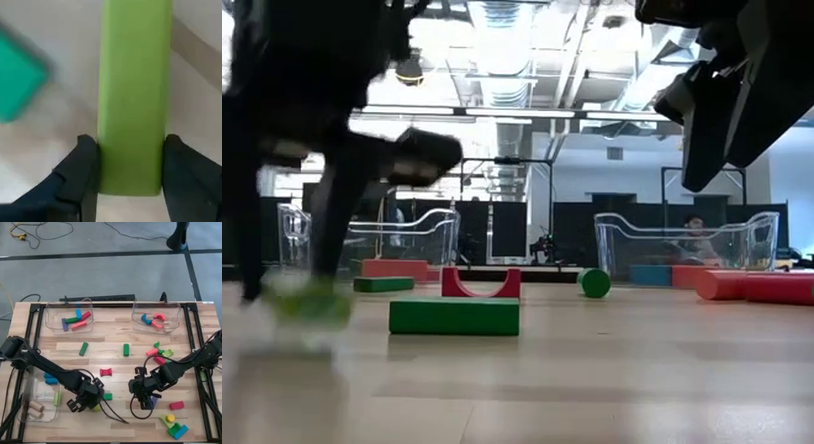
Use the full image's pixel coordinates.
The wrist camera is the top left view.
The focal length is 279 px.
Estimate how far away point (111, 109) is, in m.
0.096
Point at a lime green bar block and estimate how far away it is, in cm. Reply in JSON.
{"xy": [134, 57], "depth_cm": 9.4}
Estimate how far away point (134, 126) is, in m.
0.096
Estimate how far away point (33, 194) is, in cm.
6.3
